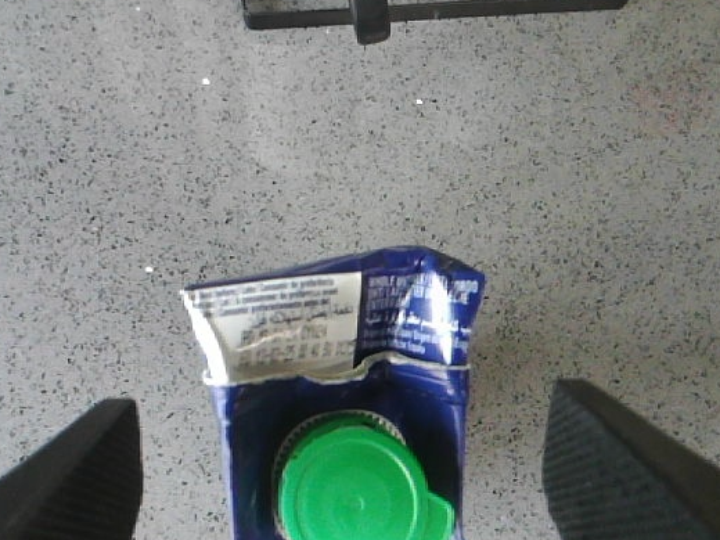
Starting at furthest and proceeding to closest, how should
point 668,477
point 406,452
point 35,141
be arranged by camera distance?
point 35,141 → point 406,452 → point 668,477

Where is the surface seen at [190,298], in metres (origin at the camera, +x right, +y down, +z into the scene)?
(-0.037, 0.006, 0.149)

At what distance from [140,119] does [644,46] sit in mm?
303

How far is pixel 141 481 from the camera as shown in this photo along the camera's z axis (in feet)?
0.345

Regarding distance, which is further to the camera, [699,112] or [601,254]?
[699,112]

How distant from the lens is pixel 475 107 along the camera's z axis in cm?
39.6

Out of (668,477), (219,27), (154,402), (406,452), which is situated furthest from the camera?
(219,27)

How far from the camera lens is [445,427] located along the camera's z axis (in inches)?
6.02

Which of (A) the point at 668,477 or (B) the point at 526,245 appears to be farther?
(B) the point at 526,245

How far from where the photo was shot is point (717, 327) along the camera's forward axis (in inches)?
14.84

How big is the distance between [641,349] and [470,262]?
0.104 metres

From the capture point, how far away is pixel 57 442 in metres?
0.089

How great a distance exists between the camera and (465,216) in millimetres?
380

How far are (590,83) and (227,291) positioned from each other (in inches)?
12.84

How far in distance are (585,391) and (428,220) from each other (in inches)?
10.96

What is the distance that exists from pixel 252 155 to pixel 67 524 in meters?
0.309

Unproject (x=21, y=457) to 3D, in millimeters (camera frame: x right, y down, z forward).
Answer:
(-161, 89, 328)

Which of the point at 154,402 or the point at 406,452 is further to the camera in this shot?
the point at 154,402

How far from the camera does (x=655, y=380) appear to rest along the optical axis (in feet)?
1.205

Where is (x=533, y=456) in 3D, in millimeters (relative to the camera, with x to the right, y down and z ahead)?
(90, 96, 354)

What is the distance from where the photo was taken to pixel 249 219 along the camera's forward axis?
0.366 meters

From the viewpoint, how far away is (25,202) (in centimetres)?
35.5

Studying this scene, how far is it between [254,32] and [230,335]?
286mm
